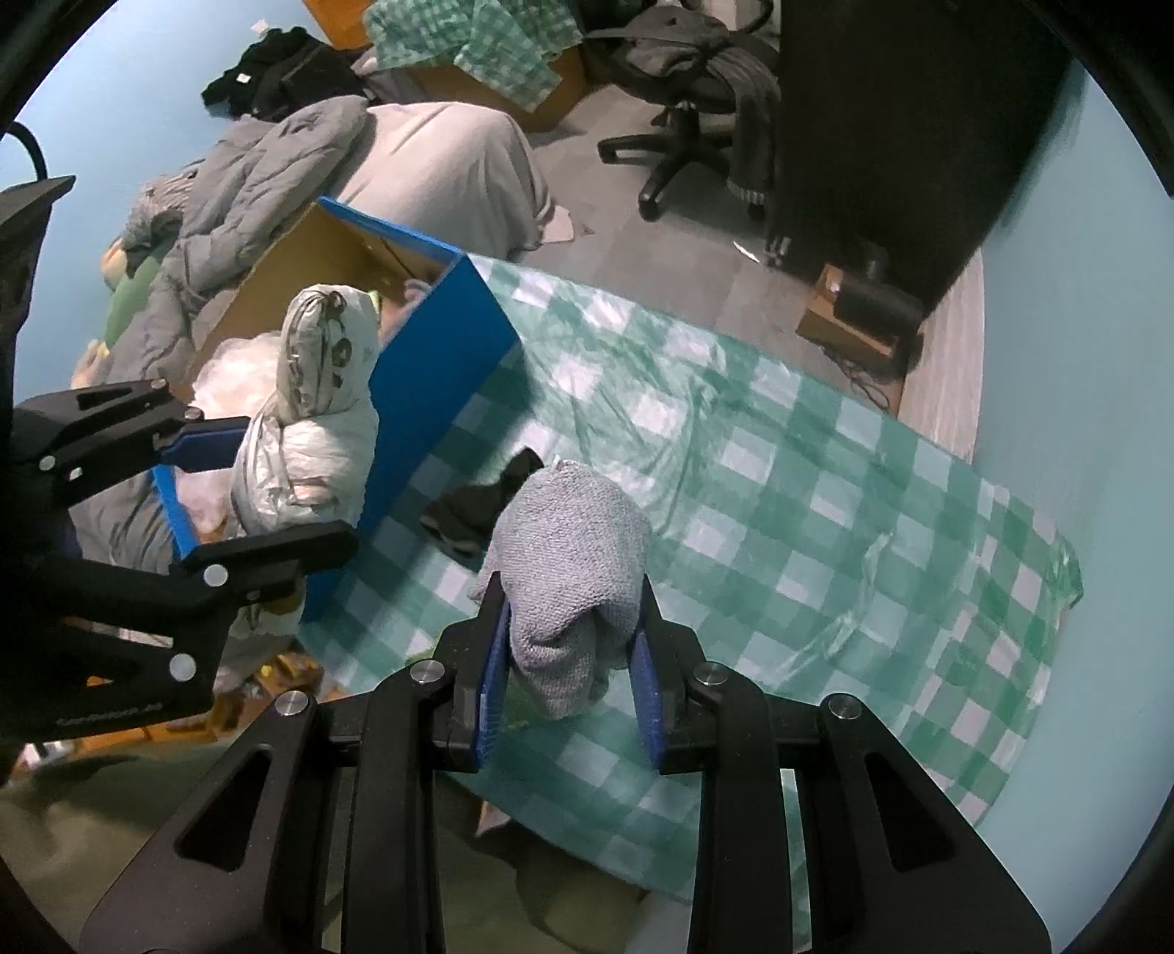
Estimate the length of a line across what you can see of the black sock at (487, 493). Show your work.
True size: about 8.4 cm
Edges: (441, 542), (531, 449)
Apparent size = sqrt((531 - 441)^2 + (542 - 449)^2) = 129 px
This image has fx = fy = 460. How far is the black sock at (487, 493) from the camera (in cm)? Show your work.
Distance = focal length * true size / apparent size = 460 * 8.4 / 129 = 30.0 cm
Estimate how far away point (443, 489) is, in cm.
32.5
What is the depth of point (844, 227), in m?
0.744
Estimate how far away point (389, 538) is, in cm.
32.6
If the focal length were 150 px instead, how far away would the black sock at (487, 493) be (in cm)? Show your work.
Distance = focal length * true size / apparent size = 150 * 8.4 / 129 = 9.8 cm
